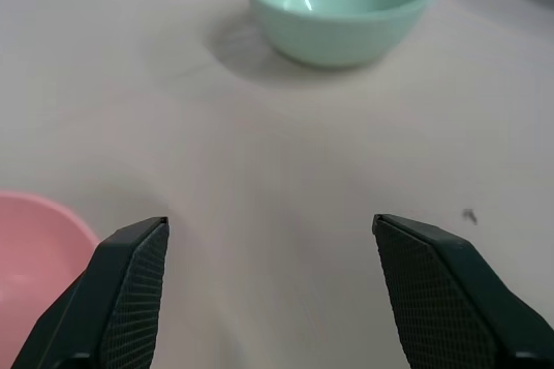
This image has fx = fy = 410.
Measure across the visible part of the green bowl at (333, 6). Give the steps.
True size ≈ 11.6 cm
Endpoints: (251, 6), (426, 6)
Size in pixels = 426 − 251 = 175 px
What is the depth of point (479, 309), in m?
0.061
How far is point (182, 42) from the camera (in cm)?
33.9
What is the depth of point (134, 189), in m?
0.239
